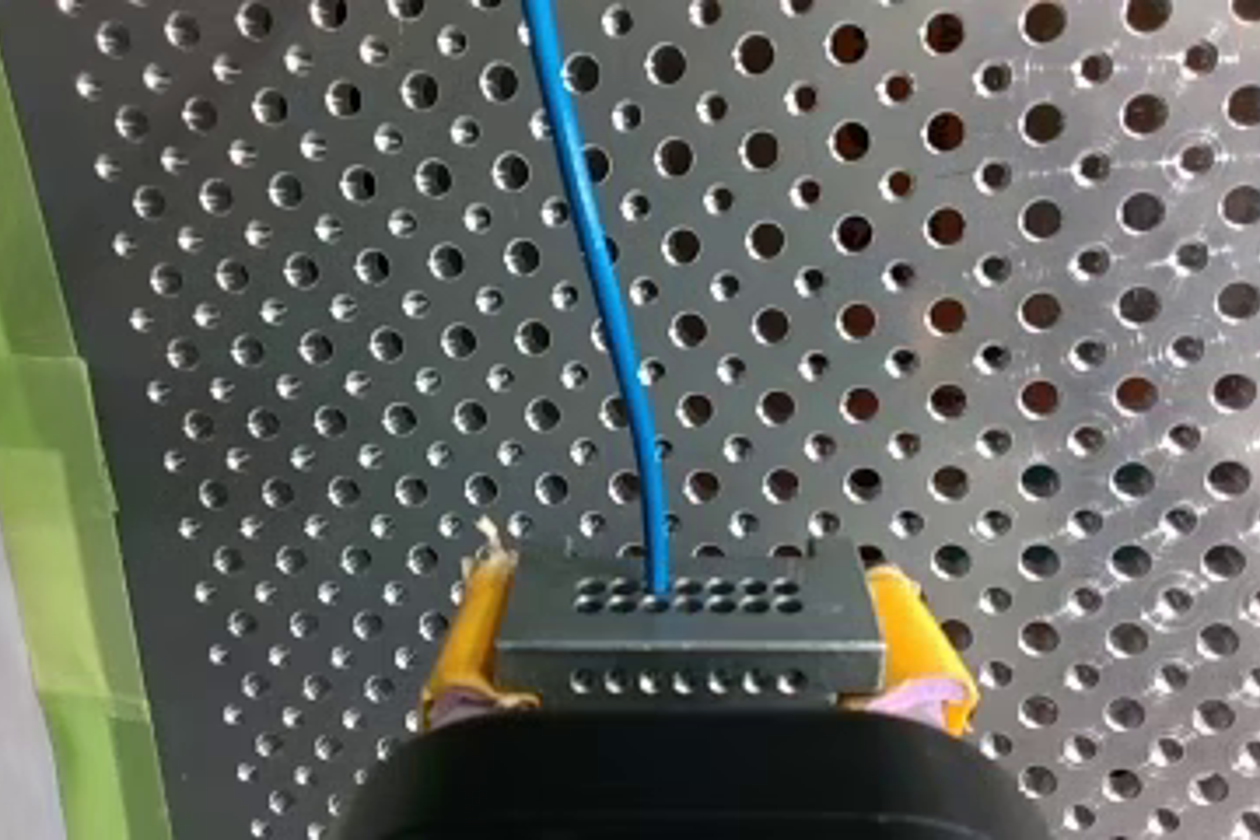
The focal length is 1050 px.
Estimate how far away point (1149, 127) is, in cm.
22.3
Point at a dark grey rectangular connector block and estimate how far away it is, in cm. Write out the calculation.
Pixel: (757, 638)
Edges: (501, 628), (876, 624)
Apparent size = sqrt((876 - 501)**2 + (628 - 624)**2) = 375 px
Real size ~ 3.8 cm
Depth = focal length * real size / apparent size = 1050 * 3.8 / 375 = 10.6 cm
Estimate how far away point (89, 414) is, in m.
0.299
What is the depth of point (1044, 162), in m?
0.227
